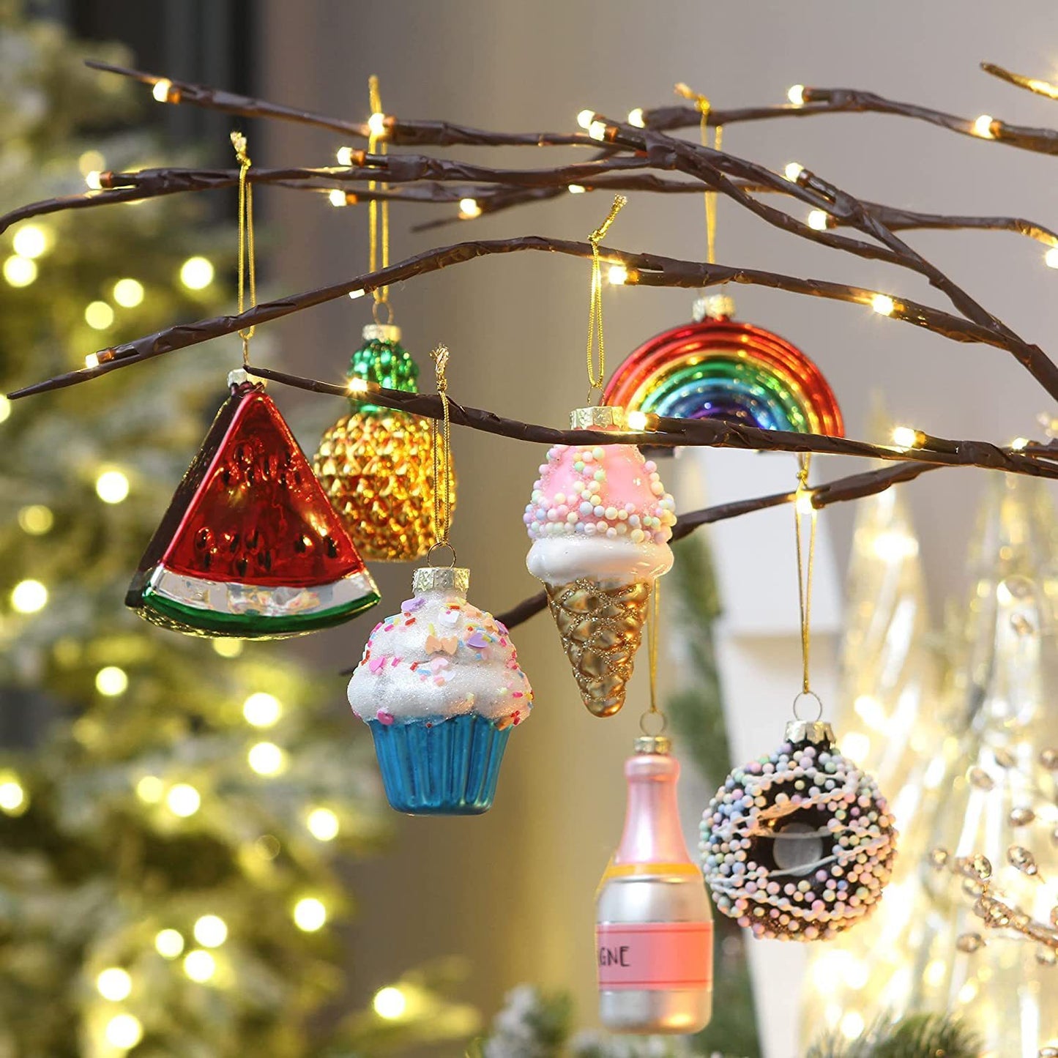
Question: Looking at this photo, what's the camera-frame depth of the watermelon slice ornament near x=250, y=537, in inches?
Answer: ~33.2in

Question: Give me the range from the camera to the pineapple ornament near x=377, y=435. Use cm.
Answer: ~95.6cm

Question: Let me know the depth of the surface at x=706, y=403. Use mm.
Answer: ~922mm

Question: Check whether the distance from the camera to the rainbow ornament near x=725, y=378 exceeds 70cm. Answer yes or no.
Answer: Yes

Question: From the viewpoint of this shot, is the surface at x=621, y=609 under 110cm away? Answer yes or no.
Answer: Yes

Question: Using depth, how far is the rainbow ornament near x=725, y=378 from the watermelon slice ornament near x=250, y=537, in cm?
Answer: ~20.3cm

